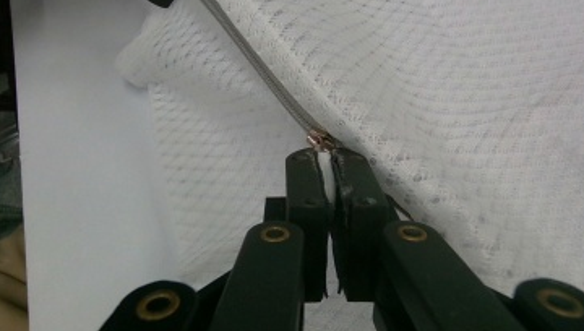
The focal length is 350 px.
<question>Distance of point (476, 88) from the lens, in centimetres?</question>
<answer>14.5 cm</answer>
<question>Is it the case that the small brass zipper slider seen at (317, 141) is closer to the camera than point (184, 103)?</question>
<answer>yes</answer>
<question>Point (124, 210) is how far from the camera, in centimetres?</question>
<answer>17.0 cm</answer>
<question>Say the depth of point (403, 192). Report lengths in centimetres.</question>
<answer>9.6 cm</answer>
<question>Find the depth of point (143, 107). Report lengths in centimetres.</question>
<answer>19.4 cm</answer>
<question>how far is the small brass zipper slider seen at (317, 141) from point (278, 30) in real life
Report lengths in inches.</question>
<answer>1.3 in</answer>
